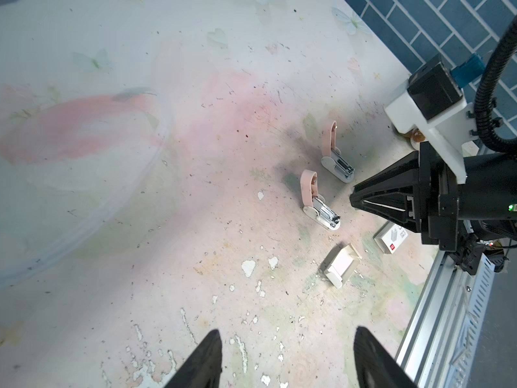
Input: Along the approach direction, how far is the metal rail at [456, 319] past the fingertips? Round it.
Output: 20cm
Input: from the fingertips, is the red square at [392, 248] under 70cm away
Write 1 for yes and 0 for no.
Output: 1
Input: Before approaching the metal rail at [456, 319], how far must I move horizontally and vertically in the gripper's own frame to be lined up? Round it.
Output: Right 30cm, then down 24cm
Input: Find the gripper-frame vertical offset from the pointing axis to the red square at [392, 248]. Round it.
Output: Down 13cm
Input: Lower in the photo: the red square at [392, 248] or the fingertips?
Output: The fingertips
